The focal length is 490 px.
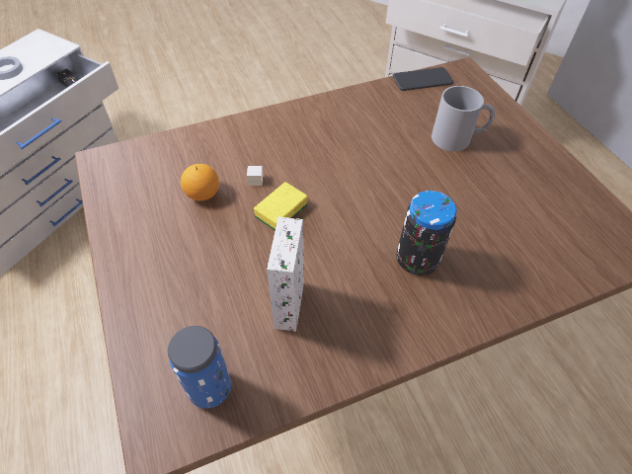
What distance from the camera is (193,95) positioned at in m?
2.686

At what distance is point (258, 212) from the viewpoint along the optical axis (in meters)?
0.930

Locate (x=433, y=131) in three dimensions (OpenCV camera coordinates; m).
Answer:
(0.263, -0.236, 1.089)

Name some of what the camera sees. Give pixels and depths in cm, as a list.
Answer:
- box [286, 273]: 66.6 cm
- phone [423, 79]: 122.2 cm
- jar [199, 366]: 61.3 cm

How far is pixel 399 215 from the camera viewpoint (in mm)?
960

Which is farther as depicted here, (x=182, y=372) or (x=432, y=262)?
(x=432, y=262)

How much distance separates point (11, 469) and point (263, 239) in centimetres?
127.4

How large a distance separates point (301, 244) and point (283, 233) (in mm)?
46

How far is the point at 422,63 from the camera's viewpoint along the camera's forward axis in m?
2.185

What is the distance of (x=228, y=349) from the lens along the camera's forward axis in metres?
0.784

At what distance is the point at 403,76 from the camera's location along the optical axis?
1.229 m

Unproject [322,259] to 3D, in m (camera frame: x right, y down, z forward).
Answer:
(0.012, 0.041, 0.894)

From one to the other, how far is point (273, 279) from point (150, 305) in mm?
272

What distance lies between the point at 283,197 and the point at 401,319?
12.86 inches

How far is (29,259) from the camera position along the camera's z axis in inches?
79.04

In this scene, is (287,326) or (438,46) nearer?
(287,326)

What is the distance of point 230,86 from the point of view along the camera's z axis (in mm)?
2740

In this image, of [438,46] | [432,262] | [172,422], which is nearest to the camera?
[172,422]
